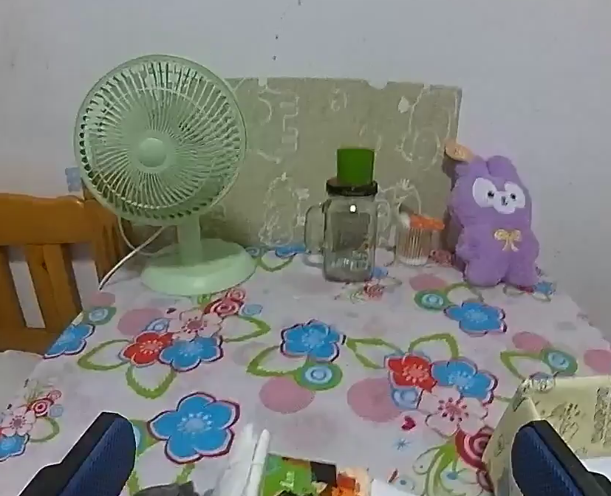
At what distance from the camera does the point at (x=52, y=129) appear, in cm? 70.2
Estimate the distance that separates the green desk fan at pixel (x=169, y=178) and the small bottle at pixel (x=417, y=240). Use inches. 14.9
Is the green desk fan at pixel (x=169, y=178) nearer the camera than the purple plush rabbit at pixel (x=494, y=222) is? Yes.
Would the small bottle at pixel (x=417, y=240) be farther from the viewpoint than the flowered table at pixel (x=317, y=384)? Yes.
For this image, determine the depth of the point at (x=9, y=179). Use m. 0.731
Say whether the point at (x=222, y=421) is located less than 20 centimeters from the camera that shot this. No.
